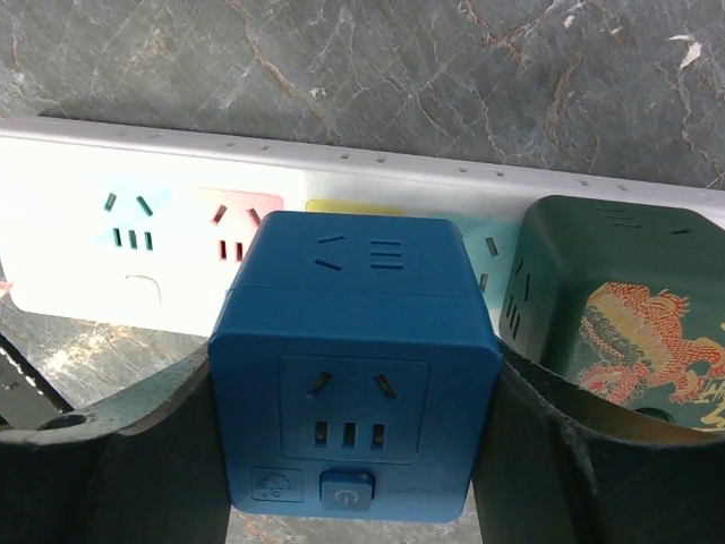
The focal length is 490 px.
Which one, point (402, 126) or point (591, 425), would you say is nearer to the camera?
point (591, 425)

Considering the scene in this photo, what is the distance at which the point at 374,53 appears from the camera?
174 mm

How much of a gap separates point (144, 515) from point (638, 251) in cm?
11.6

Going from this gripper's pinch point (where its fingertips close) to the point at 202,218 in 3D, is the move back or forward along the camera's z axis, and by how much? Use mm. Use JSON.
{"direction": "forward", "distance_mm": 28}

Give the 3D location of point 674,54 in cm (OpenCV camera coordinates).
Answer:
(10.4, -7.3, 16.3)

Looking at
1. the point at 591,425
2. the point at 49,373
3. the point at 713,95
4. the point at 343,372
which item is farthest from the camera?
the point at 49,373

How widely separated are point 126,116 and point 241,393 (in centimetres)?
14.5

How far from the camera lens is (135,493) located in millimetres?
70

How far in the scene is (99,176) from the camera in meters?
0.174

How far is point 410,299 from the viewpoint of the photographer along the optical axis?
0.353 feet

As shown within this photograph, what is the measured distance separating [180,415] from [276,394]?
0.070 feet

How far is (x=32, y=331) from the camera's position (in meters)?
0.252

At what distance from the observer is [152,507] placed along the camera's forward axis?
0.247 ft

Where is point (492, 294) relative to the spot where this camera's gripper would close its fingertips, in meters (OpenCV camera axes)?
(0.049, -0.009, 0.028)

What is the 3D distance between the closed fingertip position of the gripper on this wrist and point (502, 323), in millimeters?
57

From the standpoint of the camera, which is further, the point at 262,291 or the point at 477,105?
the point at 477,105

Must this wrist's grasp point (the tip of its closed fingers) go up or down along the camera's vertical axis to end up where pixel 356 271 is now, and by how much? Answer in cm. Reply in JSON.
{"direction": "up", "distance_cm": 1.7}

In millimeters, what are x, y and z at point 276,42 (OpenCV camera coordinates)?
(-31, -83, 176)

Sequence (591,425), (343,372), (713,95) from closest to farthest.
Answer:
(591,425) < (343,372) < (713,95)

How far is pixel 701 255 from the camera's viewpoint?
0.385 ft

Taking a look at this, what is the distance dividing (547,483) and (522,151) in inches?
5.37

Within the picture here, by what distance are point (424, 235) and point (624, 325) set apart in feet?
0.174

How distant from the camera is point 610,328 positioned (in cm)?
11.3

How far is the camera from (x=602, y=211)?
143mm

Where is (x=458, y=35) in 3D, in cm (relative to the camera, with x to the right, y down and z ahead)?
(3.3, -8.1, 16.8)

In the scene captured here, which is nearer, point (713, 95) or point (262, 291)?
point (262, 291)

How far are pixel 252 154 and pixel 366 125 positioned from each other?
0.046 m
